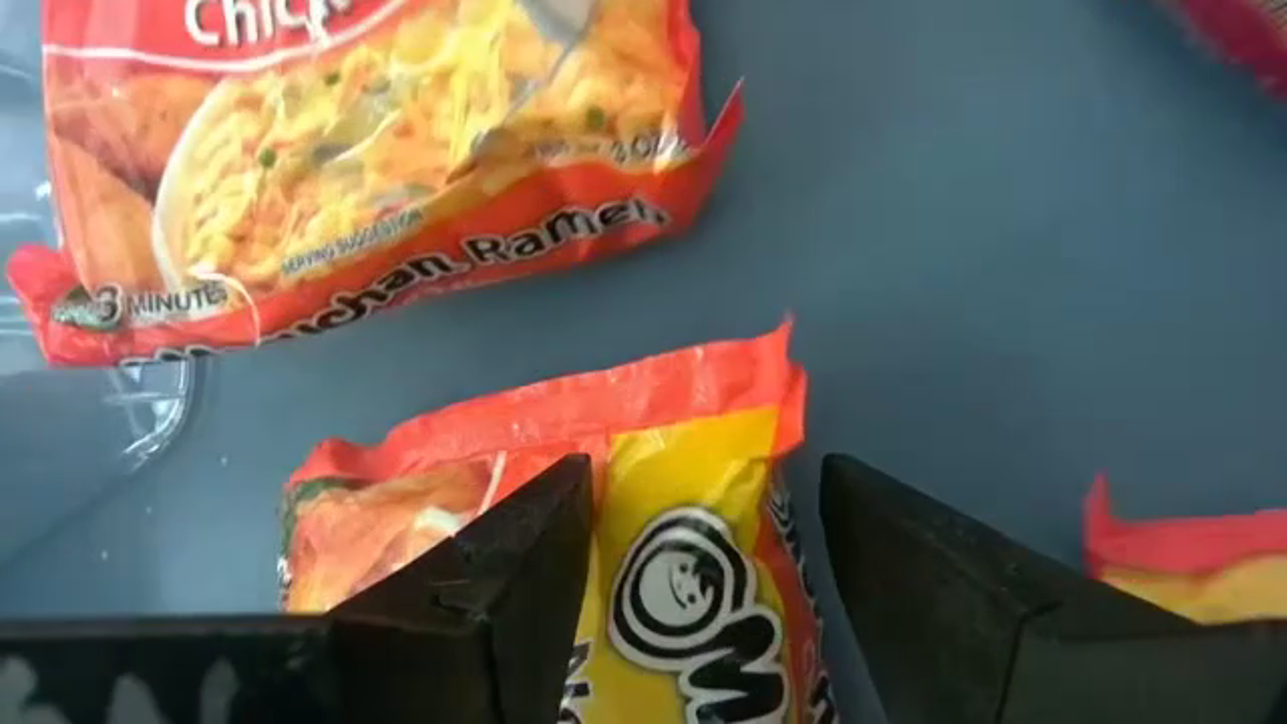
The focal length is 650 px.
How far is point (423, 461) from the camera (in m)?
0.123
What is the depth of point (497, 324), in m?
0.143
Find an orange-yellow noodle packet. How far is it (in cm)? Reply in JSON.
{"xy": [694, 650], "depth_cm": 9.1}
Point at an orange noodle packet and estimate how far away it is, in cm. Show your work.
Location: (332, 159)
Edges: (53, 183), (712, 183)
Span in the image = 712 − 53 = 659 px
True span ≈ 11.6 cm
Distance = focal length × true span ÷ span in the image = 650 × 11.6 ÷ 659 = 11.4 cm
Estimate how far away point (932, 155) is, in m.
0.113
